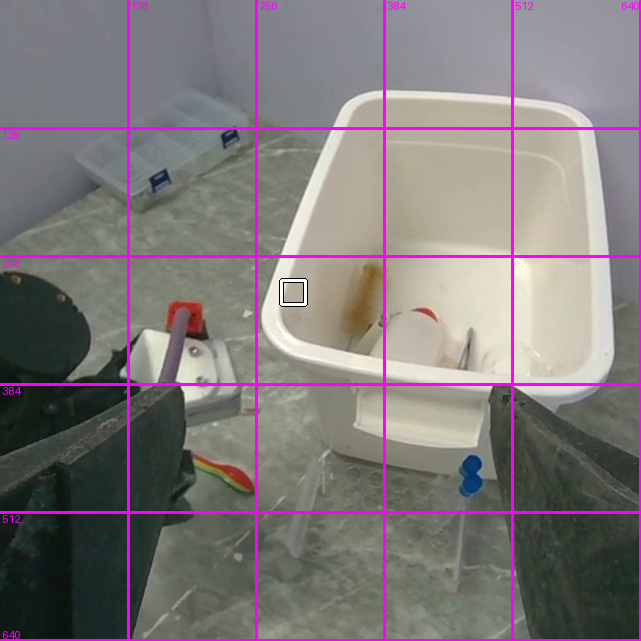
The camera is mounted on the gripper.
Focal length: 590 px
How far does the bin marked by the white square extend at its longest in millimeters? 349 millimetres
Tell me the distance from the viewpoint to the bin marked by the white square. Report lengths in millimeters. 426 millimetres
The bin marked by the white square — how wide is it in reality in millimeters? 232 millimetres
